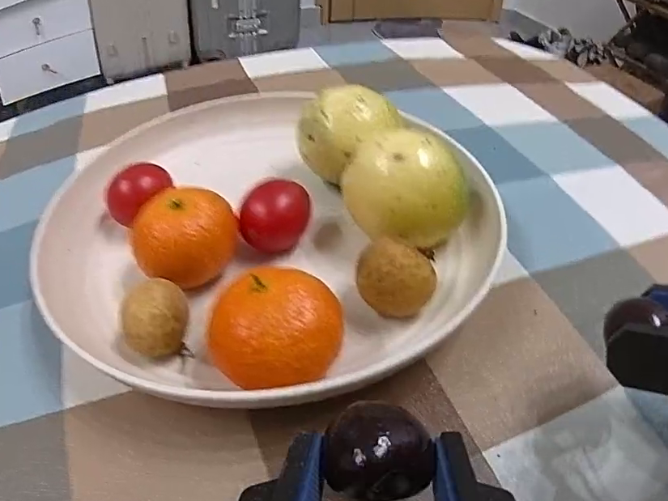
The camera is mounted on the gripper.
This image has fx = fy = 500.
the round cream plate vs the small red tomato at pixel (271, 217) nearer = the small red tomato
